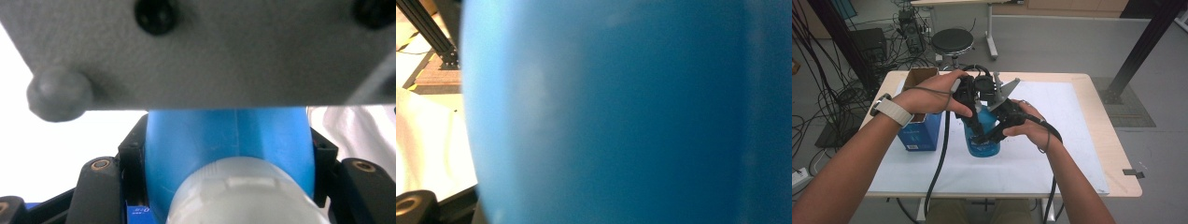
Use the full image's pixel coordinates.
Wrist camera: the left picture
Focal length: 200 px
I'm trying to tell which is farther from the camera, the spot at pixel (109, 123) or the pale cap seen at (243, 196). spot at pixel (109, 123)
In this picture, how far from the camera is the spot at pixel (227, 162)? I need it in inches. 2.5
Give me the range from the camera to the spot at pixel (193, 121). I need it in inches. 2.7
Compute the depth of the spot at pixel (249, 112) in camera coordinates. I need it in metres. 0.069
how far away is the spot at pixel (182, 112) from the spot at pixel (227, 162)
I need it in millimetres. 23
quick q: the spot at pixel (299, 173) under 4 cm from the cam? No.
